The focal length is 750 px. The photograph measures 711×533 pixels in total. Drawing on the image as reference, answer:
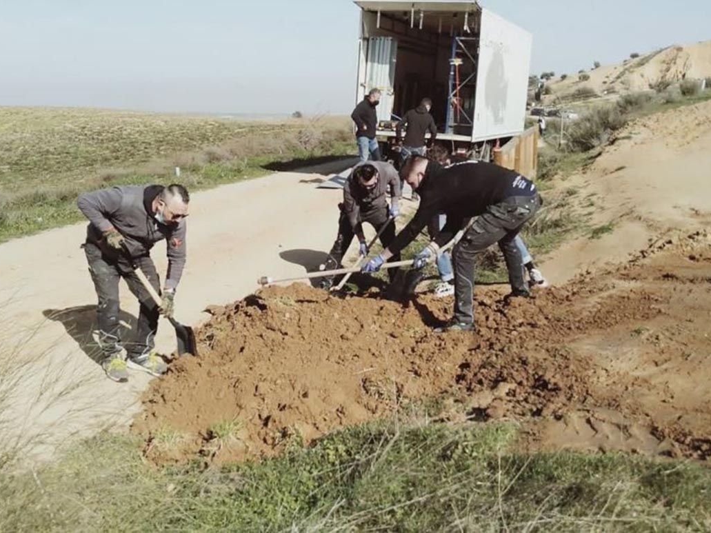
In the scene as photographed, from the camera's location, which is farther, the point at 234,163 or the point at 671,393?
the point at 234,163

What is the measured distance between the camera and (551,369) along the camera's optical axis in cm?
524

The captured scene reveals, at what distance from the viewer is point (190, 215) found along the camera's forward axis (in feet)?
41.0

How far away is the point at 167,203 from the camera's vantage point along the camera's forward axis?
17.9 feet

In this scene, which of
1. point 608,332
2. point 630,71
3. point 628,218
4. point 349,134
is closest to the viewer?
point 608,332

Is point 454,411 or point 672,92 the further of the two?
point 672,92

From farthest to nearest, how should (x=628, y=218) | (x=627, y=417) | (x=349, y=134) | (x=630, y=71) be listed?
(x=630, y=71) > (x=349, y=134) > (x=628, y=218) > (x=627, y=417)

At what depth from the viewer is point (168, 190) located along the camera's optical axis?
18.0ft

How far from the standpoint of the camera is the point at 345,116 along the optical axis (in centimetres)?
3875

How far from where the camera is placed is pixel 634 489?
3.62m

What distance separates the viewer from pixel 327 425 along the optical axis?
507 cm

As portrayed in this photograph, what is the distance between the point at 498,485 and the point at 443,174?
10.4 feet

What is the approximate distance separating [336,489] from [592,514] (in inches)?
54.0

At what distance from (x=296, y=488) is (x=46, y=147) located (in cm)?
3229

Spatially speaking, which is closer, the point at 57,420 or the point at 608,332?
the point at 57,420

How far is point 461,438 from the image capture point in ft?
14.1

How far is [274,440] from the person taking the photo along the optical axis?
4948mm

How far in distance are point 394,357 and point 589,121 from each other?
20374 millimetres

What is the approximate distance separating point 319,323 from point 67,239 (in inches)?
223

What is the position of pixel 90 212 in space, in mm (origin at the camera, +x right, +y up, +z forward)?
(-2011, 414, 5641)

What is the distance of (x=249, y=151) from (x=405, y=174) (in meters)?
17.7

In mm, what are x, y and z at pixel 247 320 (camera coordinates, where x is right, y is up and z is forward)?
(-962, -487, 6651)

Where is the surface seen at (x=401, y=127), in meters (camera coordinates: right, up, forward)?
(0.87, 2.63, 14.06)
